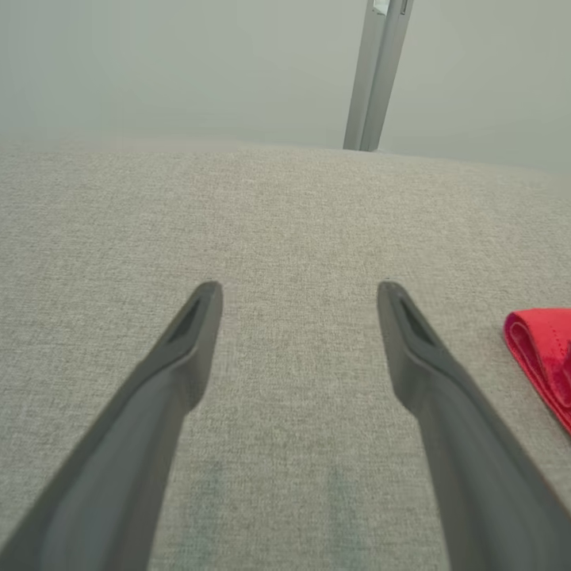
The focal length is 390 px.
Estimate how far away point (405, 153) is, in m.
0.757
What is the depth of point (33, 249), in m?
0.234
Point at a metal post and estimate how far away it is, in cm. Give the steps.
Position in the image: (375, 75)
Edges: (356, 69), (395, 78)
Size in the image = sqrt((395 - 356)**2 + (78 - 69)**2) = 40 px
Real size ~ 7.0 cm
Depth = focal length * real size / size in the image = 390 * 7.0 / 40 = 68.2 cm
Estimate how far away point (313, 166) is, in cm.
36.4
